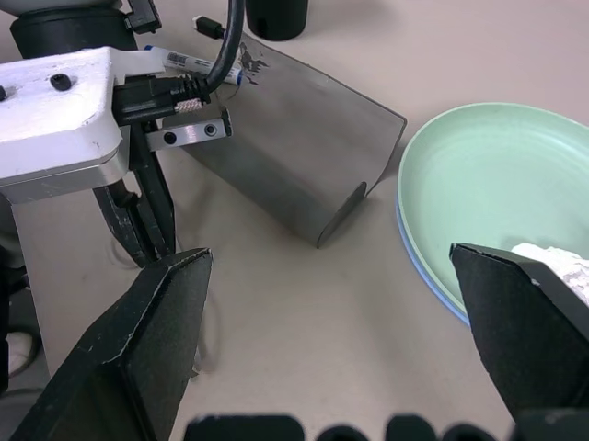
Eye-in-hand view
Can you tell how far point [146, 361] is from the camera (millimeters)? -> The camera is 63mm from point [146, 361].
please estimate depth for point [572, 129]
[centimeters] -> It's about 24.6cm away.
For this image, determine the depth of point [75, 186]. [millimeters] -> Maybe 115mm.
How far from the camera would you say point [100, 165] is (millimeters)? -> Looks like 112mm.
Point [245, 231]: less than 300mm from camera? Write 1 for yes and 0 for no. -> 1
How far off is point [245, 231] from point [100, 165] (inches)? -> Looks like 5.0in.
